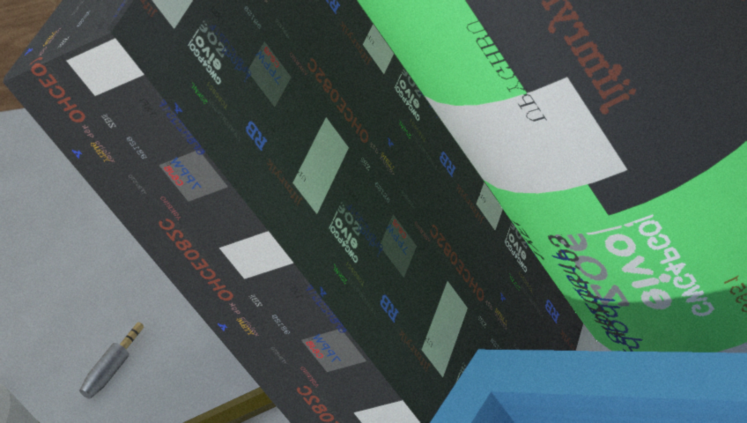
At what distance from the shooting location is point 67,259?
2.551 feet

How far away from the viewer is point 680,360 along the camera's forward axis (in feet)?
1.097

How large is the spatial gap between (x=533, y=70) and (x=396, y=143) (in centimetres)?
9.6

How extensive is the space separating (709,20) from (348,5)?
0.394 ft

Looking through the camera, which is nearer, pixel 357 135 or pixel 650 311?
pixel 650 311

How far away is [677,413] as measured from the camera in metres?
0.330

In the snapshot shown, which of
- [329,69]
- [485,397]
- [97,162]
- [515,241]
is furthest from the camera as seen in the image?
[515,241]

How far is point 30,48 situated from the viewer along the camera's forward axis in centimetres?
38.5

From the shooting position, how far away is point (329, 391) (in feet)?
1.370

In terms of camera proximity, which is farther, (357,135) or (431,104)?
(357,135)

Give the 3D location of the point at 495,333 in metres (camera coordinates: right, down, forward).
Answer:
(0.034, 0.034, 0.456)

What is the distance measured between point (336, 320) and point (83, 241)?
0.405 m

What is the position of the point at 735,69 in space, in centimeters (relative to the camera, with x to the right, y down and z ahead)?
(7.8, -3.0, 35.5)

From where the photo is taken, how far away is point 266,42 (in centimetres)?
40.6

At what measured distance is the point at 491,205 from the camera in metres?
0.473

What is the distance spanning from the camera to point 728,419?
0.322m

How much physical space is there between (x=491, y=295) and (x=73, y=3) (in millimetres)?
143
